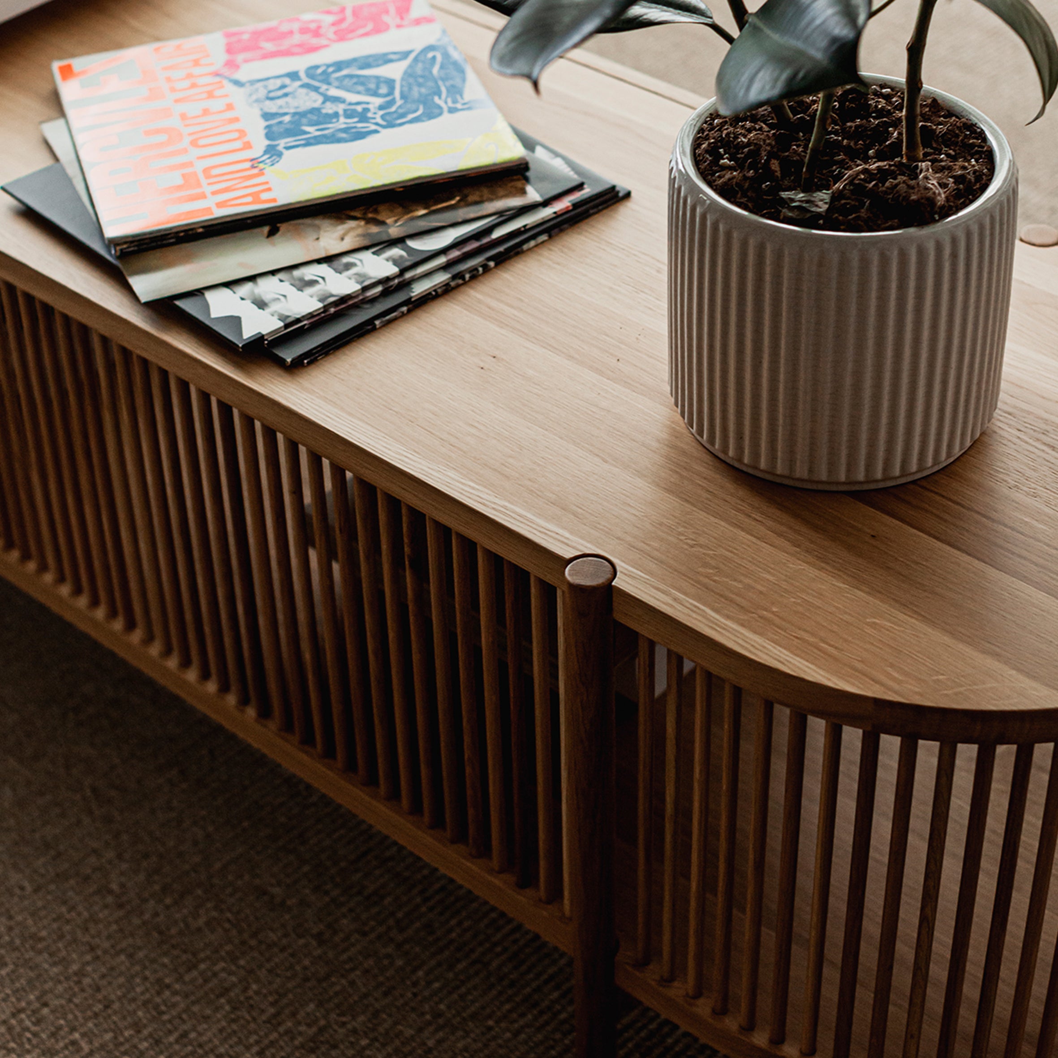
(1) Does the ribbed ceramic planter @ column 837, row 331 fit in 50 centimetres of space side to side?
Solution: Yes.
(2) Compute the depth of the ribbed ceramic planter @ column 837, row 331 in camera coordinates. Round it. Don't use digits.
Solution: One hundred thirty-five centimetres.
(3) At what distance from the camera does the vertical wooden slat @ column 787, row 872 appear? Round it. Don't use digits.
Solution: One hundred forty-four centimetres.
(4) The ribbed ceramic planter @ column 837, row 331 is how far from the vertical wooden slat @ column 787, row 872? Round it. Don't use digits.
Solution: Thirty-seven centimetres.
